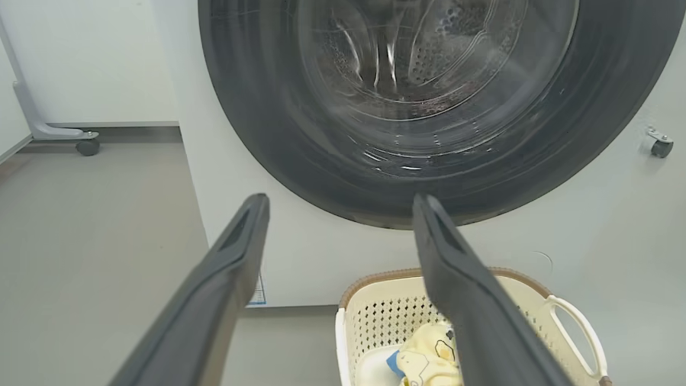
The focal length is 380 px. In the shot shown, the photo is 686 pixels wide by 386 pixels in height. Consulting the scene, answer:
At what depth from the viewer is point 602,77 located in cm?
39.3

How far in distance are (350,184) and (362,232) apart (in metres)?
0.11

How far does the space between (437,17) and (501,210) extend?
0.828ft

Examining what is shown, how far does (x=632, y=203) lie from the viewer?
92.0cm

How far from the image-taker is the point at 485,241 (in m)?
0.57

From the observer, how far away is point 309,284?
60.7cm

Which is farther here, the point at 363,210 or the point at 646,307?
the point at 646,307

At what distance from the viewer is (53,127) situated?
3.515 ft

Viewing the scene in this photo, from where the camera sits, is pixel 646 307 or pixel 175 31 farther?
pixel 646 307

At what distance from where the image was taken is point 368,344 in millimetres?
585

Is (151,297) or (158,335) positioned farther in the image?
(151,297)

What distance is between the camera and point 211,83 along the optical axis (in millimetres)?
402

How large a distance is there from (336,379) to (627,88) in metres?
0.53

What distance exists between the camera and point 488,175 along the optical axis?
1.505 feet

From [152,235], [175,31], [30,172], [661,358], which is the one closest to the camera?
[175,31]

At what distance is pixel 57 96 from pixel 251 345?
93.7 centimetres

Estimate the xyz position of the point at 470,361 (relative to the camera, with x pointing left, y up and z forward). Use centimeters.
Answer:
(-2.4, -3.2, 7.5)

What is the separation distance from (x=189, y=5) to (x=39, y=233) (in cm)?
75.5

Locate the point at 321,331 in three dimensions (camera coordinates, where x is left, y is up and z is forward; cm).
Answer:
(3.5, -22.2, 63.1)

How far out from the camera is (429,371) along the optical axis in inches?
18.94

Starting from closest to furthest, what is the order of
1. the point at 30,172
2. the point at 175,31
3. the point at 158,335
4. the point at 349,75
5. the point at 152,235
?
the point at 158,335 < the point at 175,31 < the point at 349,75 < the point at 152,235 < the point at 30,172

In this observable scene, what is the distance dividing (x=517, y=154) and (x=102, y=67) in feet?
3.50

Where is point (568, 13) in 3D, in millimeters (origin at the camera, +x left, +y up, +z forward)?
(-247, 195, 387)
